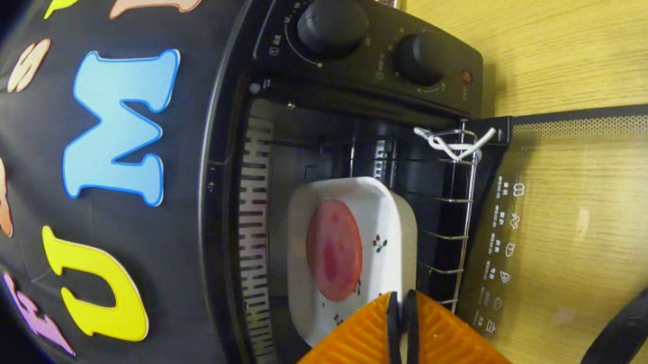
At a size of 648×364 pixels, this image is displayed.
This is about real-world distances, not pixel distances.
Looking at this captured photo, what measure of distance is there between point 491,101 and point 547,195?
0.098 m

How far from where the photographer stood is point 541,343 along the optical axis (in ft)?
0.364

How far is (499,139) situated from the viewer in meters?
0.139

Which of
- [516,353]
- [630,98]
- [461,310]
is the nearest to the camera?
[630,98]

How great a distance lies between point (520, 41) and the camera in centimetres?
16.1

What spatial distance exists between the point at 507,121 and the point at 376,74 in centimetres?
8.0

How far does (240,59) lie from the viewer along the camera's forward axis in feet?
0.418

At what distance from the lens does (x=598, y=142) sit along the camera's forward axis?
0.104m

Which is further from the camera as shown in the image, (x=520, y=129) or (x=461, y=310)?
(x=461, y=310)

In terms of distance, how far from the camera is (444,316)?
10.7 cm

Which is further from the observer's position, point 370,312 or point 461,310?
point 461,310

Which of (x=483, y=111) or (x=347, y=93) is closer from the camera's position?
(x=347, y=93)

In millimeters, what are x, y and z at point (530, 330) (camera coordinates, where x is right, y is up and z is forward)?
(117, -110, 122)

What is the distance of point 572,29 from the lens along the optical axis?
0.116 metres

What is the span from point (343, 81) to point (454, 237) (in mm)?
123

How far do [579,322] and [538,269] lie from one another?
0.160ft

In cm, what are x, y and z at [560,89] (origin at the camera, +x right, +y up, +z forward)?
(14.6, 7.0, 12.9)

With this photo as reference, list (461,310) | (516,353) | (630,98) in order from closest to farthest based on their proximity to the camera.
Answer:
(630,98)
(516,353)
(461,310)

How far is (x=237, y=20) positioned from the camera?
0.413 feet

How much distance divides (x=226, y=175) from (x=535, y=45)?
22.6cm

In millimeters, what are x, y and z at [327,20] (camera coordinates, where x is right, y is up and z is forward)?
(-5, 92, 125)

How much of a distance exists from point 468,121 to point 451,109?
0.014 meters

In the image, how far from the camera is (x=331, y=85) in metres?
0.143
